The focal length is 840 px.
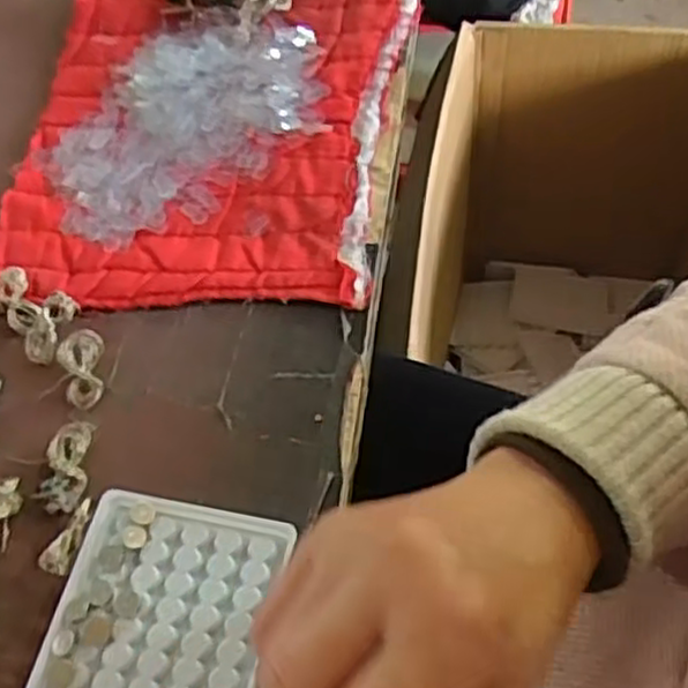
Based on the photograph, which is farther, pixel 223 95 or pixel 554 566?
pixel 223 95

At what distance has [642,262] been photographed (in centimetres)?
119.0

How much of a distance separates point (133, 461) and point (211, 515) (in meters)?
0.052

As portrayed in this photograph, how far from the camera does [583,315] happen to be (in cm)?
121.0

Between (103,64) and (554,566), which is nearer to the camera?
(554,566)

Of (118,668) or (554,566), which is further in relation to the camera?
(118,668)

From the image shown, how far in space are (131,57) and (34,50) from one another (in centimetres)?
7.5

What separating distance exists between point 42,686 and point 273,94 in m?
0.359

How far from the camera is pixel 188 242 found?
47.6 cm

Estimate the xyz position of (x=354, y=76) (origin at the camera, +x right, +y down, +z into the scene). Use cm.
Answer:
(0.7, -16.8, 53.6)

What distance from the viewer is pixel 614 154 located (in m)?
1.051

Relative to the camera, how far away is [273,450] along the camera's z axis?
40.8 centimetres

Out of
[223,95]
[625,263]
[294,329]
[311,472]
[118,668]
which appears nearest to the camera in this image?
[118,668]

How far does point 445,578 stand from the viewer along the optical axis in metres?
0.220

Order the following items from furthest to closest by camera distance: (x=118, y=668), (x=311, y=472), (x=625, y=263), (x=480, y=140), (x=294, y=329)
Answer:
1. (x=625, y=263)
2. (x=480, y=140)
3. (x=294, y=329)
4. (x=311, y=472)
5. (x=118, y=668)

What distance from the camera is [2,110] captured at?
0.558m

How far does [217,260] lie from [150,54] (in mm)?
177

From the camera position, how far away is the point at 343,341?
0.436m

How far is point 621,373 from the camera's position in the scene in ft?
1.036

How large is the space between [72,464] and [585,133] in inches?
31.78

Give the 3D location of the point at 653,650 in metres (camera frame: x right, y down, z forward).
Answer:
(0.153, 0.151, 0.403)

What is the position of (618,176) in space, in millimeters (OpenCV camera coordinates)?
(354, -216, 1080)

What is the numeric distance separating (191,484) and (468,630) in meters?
0.208
